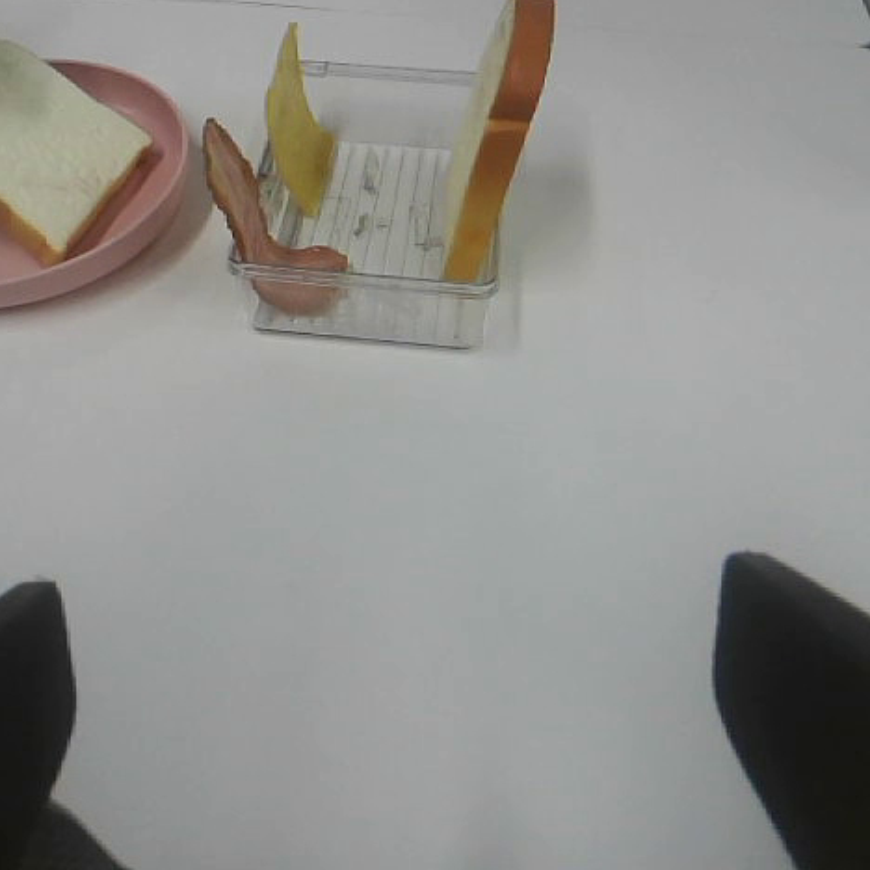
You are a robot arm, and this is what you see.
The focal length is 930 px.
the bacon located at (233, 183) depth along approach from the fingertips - 36 cm.
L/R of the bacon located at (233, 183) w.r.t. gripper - Left.
